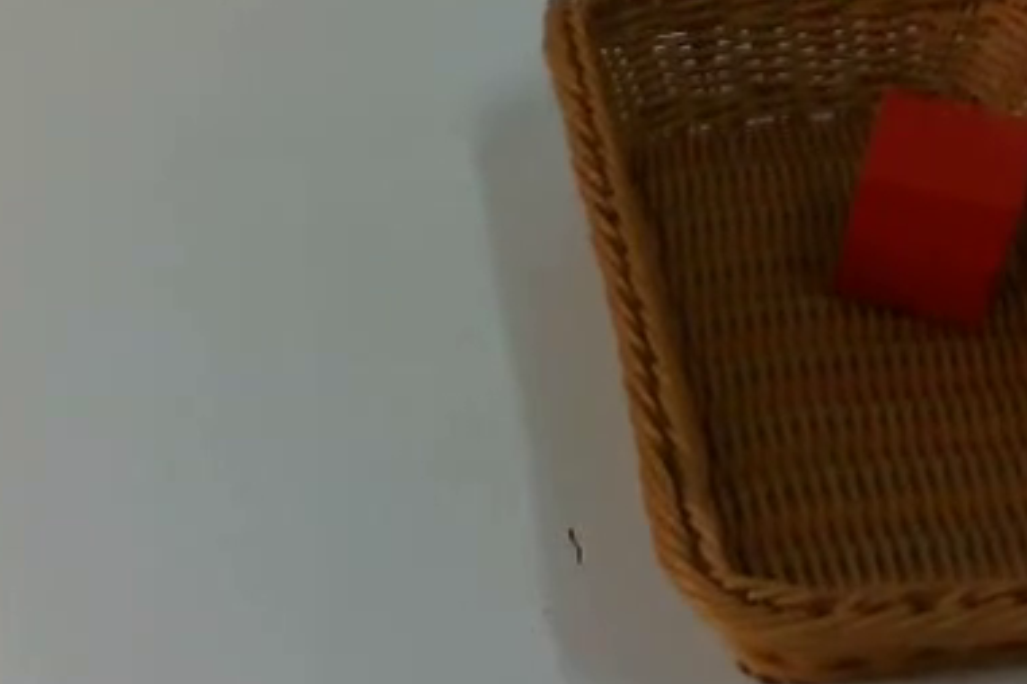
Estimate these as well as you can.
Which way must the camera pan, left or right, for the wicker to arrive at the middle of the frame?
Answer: right
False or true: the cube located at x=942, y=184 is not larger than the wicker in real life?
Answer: true
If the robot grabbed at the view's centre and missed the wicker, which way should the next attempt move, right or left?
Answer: right
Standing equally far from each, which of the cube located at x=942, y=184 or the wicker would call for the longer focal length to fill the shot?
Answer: the cube
